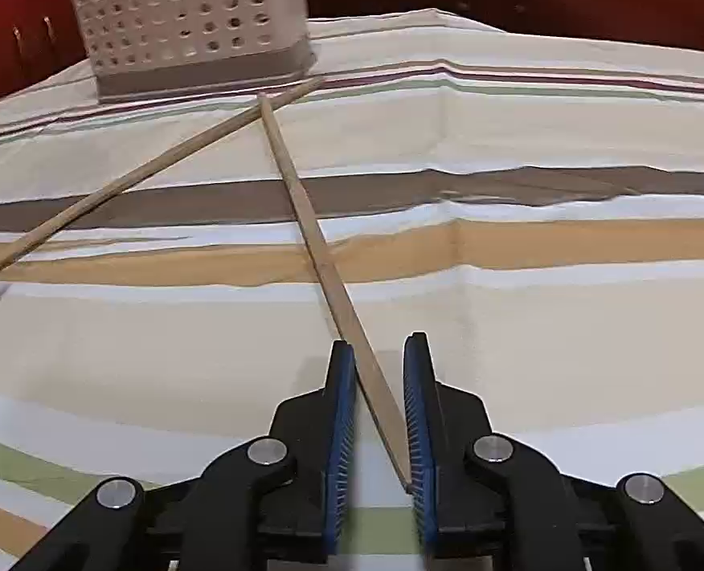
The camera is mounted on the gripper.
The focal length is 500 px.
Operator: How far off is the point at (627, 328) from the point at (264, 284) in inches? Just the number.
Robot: 4.7
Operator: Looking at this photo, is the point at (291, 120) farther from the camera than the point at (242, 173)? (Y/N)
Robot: Y
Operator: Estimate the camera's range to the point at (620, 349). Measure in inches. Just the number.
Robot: 5.0
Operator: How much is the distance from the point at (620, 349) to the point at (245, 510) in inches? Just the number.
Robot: 4.4
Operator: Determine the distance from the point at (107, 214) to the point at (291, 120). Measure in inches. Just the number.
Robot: 4.5
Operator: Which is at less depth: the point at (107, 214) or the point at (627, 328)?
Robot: point at (627, 328)
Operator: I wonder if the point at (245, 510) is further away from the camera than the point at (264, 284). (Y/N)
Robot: N
